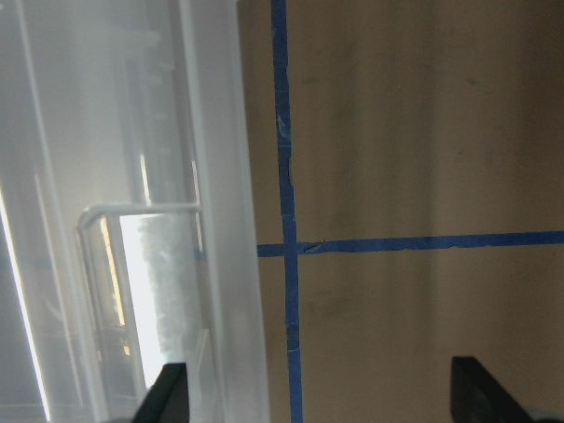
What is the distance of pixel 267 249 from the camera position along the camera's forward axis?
318 mm

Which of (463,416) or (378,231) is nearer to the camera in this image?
(463,416)

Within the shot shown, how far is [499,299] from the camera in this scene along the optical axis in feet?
1.081

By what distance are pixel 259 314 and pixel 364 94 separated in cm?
17.7

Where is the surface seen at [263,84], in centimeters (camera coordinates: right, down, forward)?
(-1.2, -8.5, 29.1)

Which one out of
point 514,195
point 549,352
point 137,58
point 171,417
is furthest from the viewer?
point 549,352

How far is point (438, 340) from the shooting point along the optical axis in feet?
1.108

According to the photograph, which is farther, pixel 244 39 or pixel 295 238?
pixel 295 238

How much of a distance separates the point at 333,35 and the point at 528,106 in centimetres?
14.2

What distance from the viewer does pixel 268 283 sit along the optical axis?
32.5cm

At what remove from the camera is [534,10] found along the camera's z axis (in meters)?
0.281

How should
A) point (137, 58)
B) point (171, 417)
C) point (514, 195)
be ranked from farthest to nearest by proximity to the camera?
point (514, 195)
point (137, 58)
point (171, 417)

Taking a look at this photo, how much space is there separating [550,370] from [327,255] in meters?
0.206

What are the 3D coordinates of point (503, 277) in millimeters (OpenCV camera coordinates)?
(167, 50, 325)

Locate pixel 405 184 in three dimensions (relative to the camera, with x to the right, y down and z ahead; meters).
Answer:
(0.087, -0.020, 0.308)

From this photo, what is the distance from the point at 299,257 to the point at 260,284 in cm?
3.6

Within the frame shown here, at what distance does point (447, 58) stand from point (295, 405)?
0.285 metres

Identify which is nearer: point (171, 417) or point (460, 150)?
point (171, 417)

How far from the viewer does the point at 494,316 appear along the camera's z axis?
33.3 centimetres

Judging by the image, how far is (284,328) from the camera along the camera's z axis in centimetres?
33.4

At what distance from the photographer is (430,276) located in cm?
32.5

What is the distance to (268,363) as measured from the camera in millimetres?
341

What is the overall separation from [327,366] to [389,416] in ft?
0.229
